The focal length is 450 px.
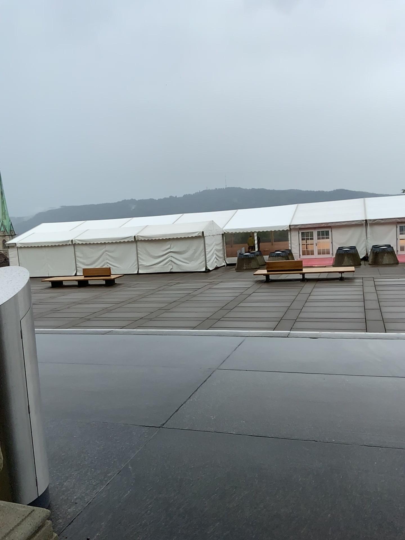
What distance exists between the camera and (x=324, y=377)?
410 centimetres

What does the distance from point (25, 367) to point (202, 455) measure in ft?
4.12

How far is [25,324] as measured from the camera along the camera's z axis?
2262 millimetres

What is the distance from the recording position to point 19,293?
2.23 m

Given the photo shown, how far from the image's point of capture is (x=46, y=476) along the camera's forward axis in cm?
238

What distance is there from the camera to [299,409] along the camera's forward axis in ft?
11.3

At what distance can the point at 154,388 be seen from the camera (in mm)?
4027

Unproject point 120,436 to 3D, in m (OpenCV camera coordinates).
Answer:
(-0.58, 1.18, 3.15)

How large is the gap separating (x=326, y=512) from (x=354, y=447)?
0.71m

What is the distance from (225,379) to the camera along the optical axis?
416 cm

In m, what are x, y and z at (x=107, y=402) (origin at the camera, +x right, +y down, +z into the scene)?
(-0.80, 1.12, 3.76)

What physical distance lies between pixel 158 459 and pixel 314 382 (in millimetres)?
1767

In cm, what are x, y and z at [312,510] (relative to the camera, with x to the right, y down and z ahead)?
(53, 119, 221)

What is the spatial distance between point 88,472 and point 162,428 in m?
0.68

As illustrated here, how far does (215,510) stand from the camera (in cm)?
226

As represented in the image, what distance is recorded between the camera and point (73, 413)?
3.60 m
